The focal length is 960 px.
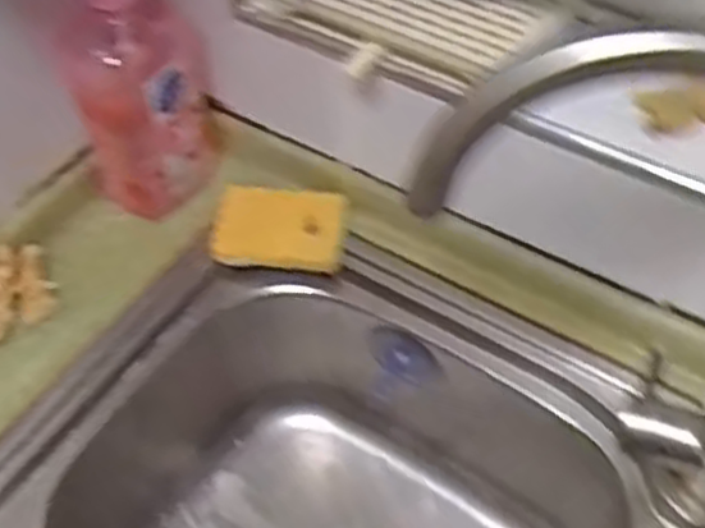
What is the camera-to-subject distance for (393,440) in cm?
94.2

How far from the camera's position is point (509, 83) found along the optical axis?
1.371 feet

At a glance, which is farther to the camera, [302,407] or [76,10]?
[302,407]

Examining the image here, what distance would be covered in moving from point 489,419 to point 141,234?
1.154ft

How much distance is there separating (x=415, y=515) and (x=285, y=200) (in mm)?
311

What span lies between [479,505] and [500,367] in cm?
16.7

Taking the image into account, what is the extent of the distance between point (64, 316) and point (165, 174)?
0.155 meters

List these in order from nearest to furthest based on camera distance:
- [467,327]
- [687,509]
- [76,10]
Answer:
[687,509] < [76,10] < [467,327]

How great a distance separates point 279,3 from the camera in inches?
29.87

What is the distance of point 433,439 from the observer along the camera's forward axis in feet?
2.901

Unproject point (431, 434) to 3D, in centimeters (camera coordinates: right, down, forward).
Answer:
(7.2, 15.6, 87.8)

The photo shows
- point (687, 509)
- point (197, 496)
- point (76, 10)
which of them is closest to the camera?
point (687, 509)

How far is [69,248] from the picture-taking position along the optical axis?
0.840 meters

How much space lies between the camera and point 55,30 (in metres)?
0.741

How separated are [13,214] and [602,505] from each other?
1.862 ft

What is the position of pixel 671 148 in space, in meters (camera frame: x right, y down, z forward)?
(0.217, -0.078, 0.665)

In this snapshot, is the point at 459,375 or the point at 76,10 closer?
the point at 76,10

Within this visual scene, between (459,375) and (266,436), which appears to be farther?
(266,436)

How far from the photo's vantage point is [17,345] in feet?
2.586

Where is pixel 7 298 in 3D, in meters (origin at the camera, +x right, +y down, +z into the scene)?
(-0.288, 0.029, 0.794)

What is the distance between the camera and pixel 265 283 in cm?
84.0

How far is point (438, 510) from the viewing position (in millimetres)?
867

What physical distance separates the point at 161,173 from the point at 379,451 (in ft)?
1.128
